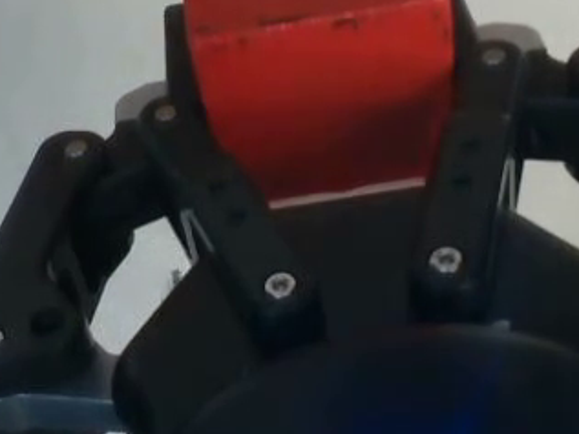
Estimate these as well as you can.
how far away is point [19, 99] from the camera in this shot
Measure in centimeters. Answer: I'd say 52.6 cm.
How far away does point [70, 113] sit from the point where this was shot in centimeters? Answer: Around 53.9 cm.
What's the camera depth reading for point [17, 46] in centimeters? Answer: Point [17, 46] sits about 50.3 cm away.
